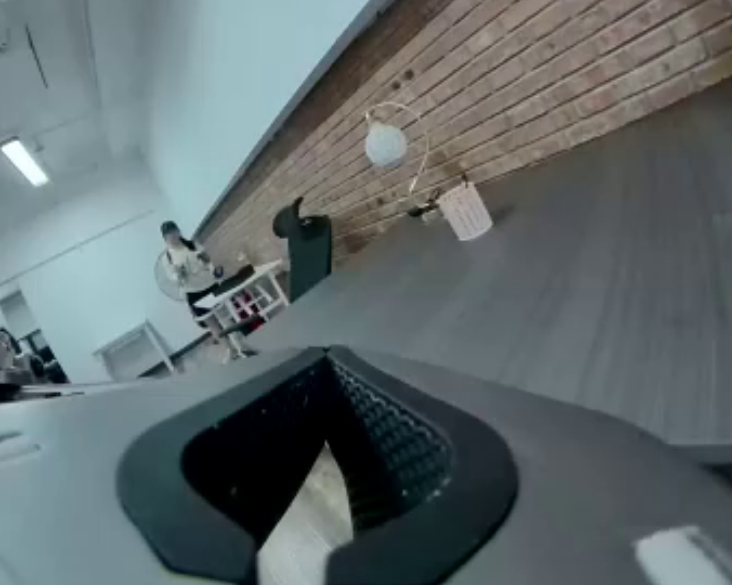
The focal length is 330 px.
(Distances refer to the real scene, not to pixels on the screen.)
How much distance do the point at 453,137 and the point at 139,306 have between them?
4.452 m

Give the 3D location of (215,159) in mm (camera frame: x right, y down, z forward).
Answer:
(-1076, -904, 2032)

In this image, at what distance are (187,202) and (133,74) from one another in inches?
59.38

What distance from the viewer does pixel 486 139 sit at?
0.897 meters

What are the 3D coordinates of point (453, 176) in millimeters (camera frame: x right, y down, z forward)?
(308, -383, 1060)

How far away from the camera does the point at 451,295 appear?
0.520 m

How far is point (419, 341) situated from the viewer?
464 mm

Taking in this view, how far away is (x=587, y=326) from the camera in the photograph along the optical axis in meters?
0.301

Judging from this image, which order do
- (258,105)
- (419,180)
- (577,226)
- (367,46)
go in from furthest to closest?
1. (258,105)
2. (419,180)
3. (367,46)
4. (577,226)

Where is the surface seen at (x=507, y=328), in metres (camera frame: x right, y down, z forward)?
(0.162, 0.046, 0.378)

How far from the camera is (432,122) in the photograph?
38.39 inches

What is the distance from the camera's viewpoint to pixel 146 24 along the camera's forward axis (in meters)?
1.689

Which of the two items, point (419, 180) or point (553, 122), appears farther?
point (419, 180)

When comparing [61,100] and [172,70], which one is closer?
[172,70]

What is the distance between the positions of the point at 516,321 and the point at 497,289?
0.090 m

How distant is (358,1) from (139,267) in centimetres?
437.0

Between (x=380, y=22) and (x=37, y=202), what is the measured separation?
5.164 metres

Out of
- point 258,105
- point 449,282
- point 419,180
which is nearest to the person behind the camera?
point 449,282

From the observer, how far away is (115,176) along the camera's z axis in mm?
3568

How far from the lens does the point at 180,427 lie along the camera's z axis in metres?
0.069

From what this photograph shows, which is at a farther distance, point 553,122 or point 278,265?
point 278,265

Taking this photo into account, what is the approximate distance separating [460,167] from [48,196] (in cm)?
523.9

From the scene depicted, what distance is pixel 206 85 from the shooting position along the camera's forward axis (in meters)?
1.548
